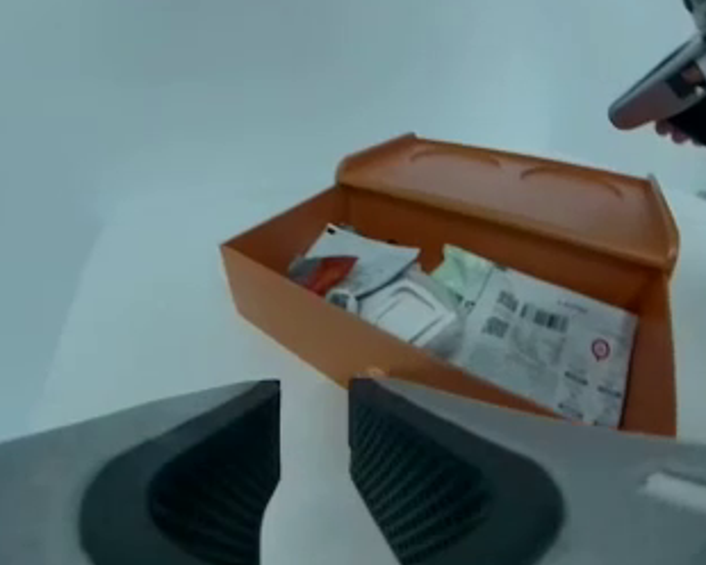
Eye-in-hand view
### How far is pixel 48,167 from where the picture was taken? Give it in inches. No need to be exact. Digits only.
11

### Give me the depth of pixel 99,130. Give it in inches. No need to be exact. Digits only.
11

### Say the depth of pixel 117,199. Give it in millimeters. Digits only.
339

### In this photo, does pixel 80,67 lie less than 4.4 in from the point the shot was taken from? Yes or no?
no

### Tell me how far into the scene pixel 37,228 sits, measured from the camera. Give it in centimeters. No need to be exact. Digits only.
31

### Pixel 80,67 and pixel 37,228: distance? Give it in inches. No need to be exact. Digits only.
8

